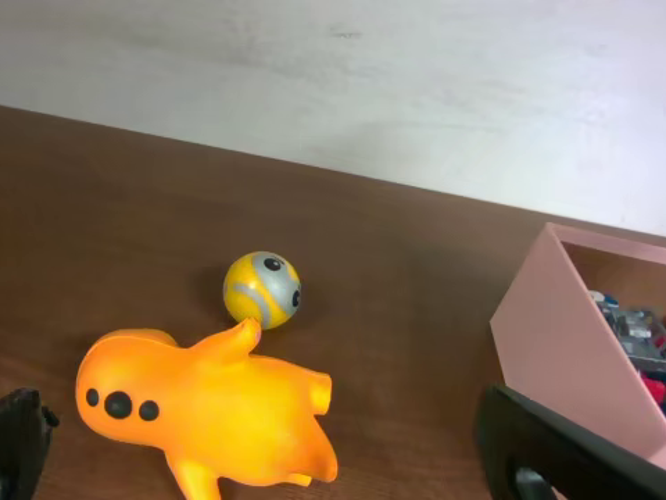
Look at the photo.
Query: Tool tip moves 30 cm along its heading. Still short of the yellow-grey ball afterwards? (yes/no)
Result: no
Query: How far apart are the jaw tips and the orange toy animal, in cm?
Result: 12.8 cm
